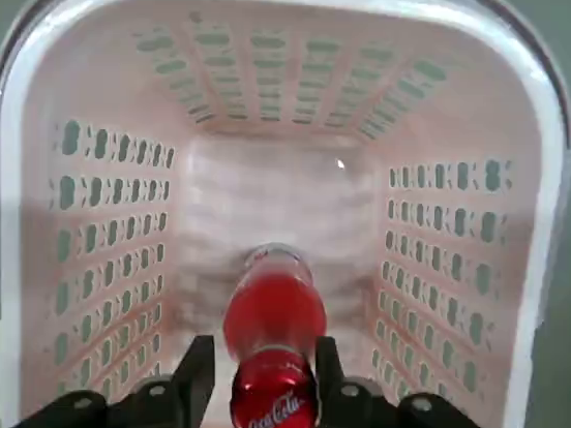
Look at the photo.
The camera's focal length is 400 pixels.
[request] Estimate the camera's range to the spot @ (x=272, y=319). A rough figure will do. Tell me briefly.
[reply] 18 cm, roughly.
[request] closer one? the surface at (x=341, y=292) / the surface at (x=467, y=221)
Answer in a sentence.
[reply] The surface at (x=467, y=221) is closer to the camera.
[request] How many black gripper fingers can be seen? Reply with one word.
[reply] Two
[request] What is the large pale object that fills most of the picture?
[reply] A plastic basket
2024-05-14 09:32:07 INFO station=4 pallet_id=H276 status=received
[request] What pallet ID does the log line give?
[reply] The pallet ID is H276.
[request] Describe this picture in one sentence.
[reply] A black gripper holds a red Coca-Cola container over a pale pink plastic basket with holes in its sides.
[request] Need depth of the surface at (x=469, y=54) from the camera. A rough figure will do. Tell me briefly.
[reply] About 13 cm.
